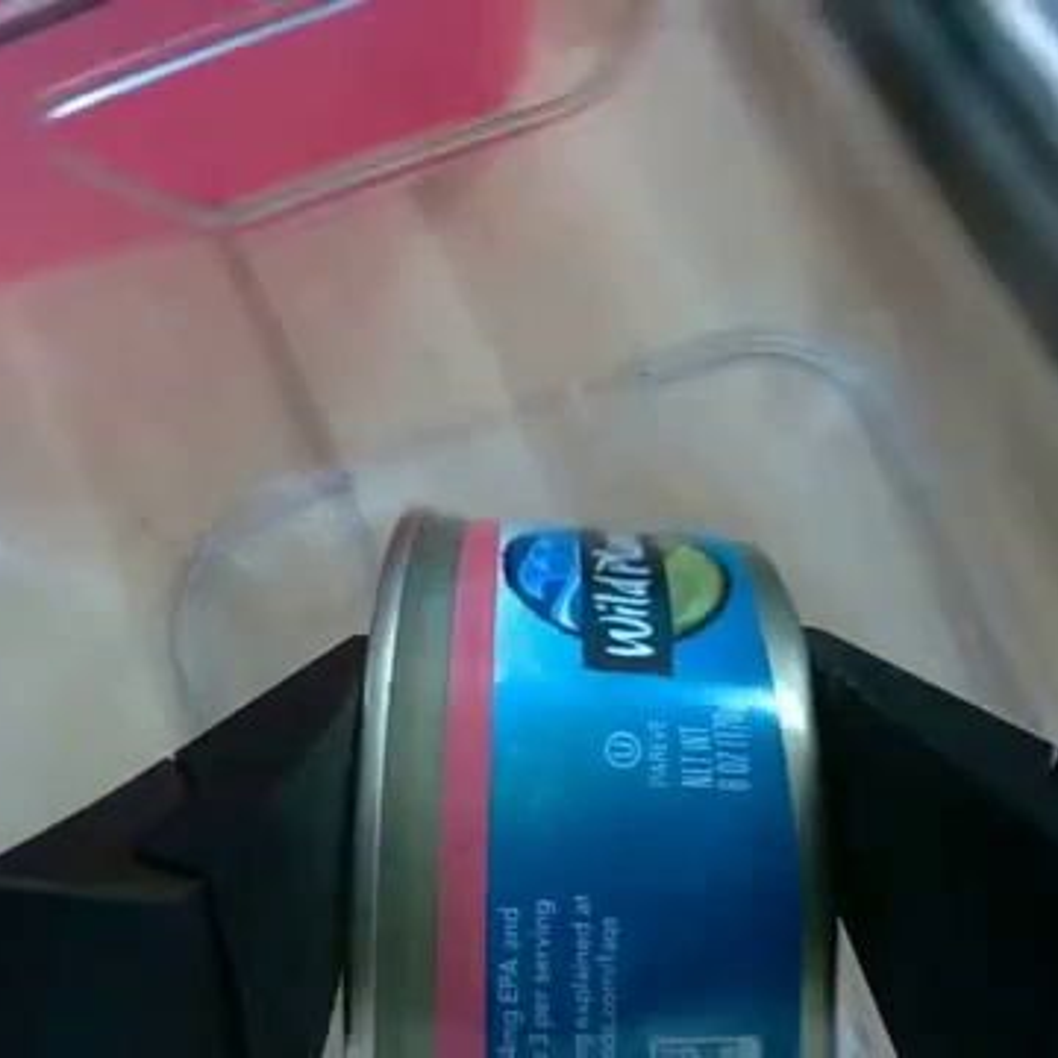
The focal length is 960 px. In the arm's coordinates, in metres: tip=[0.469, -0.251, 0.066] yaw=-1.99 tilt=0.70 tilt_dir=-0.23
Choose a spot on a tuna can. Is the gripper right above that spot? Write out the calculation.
Tuna can: pixel (577, 780)
Spot straight below the gripper: (603, 682)
Gap right in the image ≈ -0.001 m
Gap up in the image ≈ -0.012 m
Image right, in the arm's axes = (cos(yaw), sin(yaw)) = (cos(-1.99), sin(-1.99)) = (-0.407, -0.913)
Image up, in the arm's axes = (-sin(yaw), cos(yaw)) = (0.913, -0.407)
Move = gap right × image right + gap up × image up = -0.001 × (-0.407, -0.913) + (-0.012) × (0.913, -0.407) = (-0.011, 0.006) m
New position = tip + move = (0.469, -0.251) + (-0.011, 0.006) = (0.458, -0.245) m
Distance to move = √((-0.011)² + 0.006²) = 0.013 m
Lined up (within 0.02 m)? 0.013 < 0.02, so yes
